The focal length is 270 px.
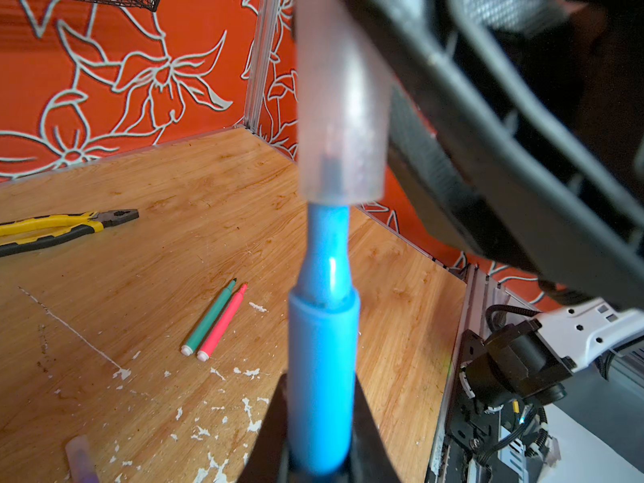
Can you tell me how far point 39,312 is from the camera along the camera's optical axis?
12.33 inches

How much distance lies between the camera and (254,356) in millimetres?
367

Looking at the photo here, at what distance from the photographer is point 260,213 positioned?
557mm

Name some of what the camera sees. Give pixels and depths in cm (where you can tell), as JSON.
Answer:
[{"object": "pliers", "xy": [85, 230], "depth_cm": 38.8}, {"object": "clear cap", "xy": [339, 138]}, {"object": "blue pen", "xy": [323, 342]}]

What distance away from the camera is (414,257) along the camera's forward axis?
63.2 cm

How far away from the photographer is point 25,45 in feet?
1.191

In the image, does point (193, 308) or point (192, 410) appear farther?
point (193, 308)

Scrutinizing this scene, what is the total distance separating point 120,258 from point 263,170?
0.367 metres

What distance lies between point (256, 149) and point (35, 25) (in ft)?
1.412

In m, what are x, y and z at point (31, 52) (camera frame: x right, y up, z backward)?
(-0.428, 0.259, -0.372)

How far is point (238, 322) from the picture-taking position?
390 mm

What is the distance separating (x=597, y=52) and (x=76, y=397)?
42.8 cm

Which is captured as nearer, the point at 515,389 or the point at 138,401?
the point at 138,401

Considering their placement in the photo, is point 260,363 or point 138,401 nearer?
point 138,401

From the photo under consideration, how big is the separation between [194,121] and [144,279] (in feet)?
1.469

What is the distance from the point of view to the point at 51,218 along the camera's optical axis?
375 mm

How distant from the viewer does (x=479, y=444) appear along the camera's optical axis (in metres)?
0.384

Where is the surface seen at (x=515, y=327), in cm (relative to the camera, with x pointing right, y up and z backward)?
(25.6, -10.6, -37.3)
